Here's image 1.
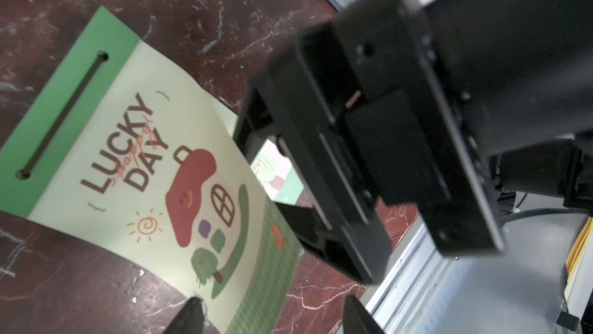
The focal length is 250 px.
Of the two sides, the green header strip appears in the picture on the left.
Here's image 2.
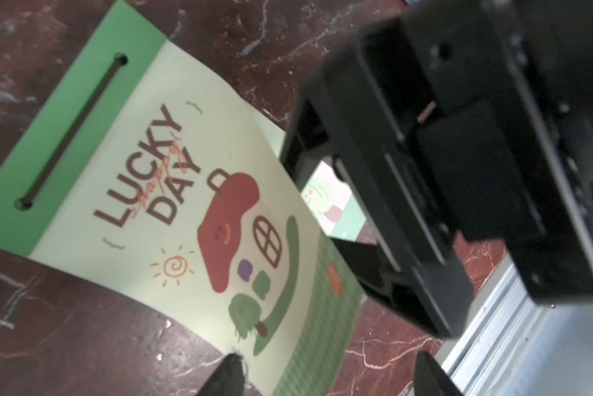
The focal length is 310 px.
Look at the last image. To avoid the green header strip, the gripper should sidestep right.
